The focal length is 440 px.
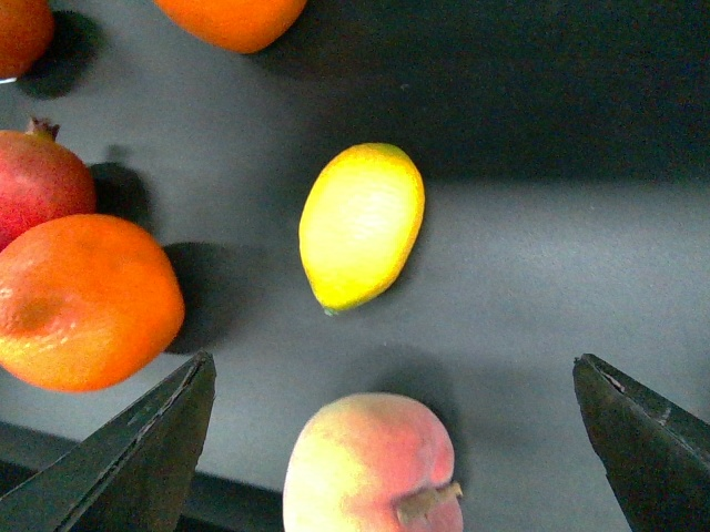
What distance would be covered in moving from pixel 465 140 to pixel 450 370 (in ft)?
0.40

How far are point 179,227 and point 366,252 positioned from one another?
0.495 ft

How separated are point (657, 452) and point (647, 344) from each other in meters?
0.15

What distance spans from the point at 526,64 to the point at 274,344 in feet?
0.68

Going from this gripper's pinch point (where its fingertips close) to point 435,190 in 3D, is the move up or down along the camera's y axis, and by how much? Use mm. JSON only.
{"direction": "up", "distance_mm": 67}

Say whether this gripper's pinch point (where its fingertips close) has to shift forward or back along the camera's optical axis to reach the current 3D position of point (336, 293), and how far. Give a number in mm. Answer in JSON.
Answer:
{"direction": "forward", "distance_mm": 102}

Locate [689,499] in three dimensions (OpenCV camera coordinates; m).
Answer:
(0.054, 0.037, 0.071)

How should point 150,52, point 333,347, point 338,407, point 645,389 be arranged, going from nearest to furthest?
1. point 645,389
2. point 338,407
3. point 333,347
4. point 150,52

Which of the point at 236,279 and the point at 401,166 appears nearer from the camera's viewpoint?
the point at 401,166

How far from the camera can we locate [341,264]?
198 mm

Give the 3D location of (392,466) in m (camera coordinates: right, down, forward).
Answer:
(0.014, 0.075, 0.170)

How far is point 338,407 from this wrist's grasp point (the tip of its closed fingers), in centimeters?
9.9

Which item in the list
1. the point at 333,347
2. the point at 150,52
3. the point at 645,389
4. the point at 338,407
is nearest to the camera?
the point at 645,389

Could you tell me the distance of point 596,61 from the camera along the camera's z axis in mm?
222

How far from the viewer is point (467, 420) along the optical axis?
8.67 inches

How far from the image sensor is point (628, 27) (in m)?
0.22

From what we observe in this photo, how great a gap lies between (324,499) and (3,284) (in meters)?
0.17

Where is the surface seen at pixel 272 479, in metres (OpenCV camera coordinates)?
(-0.047, 0.117, 0.247)

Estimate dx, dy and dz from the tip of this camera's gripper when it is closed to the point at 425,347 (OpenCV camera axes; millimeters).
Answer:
(29, 17, 130)

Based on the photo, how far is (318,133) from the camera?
266mm

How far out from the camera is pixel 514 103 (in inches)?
9.17

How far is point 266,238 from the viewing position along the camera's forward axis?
0.27m

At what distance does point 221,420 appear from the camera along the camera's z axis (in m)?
0.26

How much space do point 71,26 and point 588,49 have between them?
14.61 inches

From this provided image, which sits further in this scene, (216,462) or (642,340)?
(216,462)

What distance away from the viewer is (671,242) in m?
0.20
